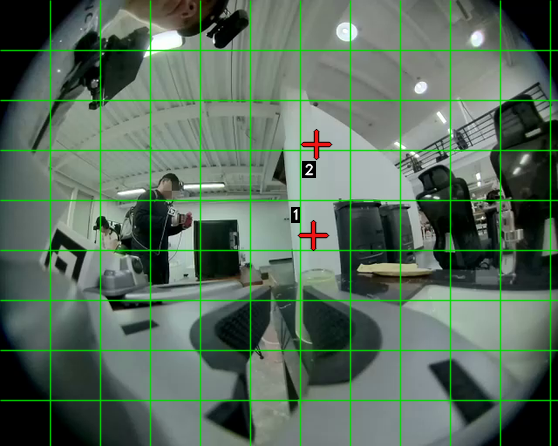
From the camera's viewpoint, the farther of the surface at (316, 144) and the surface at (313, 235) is the surface at (316, 144).
